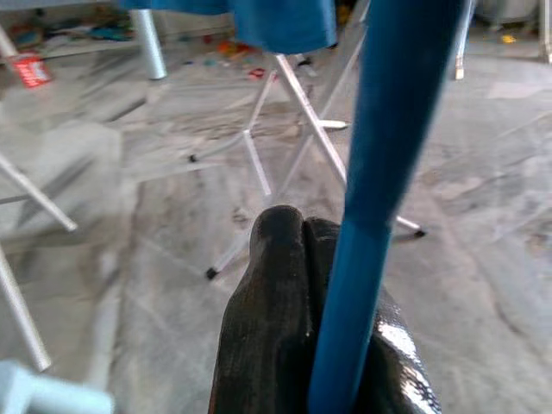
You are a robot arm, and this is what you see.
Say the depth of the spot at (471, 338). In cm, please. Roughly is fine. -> About 80 cm.
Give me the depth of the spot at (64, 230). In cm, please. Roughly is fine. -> 106 cm, roughly.
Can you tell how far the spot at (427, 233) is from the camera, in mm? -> I'd say 1002 mm.
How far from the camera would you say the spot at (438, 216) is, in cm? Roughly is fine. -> Looks like 104 cm.
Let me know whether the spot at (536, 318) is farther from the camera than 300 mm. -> yep
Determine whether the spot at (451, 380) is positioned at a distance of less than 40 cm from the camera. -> nope
